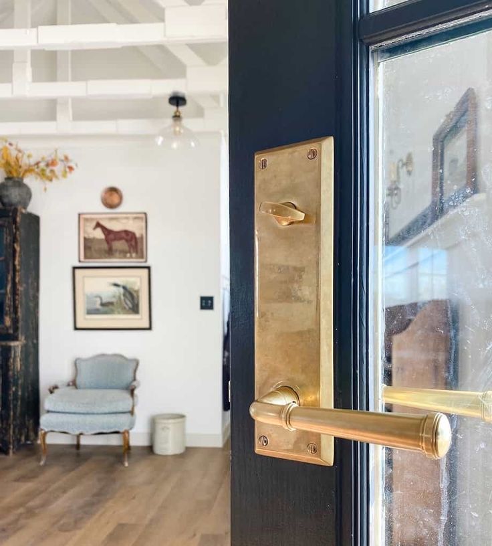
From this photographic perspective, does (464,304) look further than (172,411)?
No

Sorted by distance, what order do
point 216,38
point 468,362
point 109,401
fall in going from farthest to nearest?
point 109,401
point 216,38
point 468,362

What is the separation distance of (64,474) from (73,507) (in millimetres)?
768

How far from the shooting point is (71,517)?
330 centimetres

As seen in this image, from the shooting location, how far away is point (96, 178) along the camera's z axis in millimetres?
5125

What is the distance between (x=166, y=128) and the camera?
4285mm

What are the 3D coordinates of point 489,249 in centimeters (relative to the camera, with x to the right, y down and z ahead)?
(20, -2, 52)

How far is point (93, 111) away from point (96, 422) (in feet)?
8.38

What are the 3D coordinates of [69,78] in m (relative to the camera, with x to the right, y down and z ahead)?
(-1.42, -1.56, 5.03)

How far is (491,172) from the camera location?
514 millimetres

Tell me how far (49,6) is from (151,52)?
0.90m

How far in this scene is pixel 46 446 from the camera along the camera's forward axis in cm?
484

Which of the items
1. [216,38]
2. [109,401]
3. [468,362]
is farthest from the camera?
[109,401]

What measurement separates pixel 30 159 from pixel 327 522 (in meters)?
5.12

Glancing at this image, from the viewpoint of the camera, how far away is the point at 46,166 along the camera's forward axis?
5.13 metres

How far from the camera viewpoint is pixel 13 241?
15.7ft

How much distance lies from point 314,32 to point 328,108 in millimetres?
76

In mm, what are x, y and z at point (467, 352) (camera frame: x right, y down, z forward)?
(185, 66, 524)

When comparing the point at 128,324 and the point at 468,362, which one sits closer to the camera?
the point at 468,362

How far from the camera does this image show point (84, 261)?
16.8 feet

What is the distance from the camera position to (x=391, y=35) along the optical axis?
1.84 ft

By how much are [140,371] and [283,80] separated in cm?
466
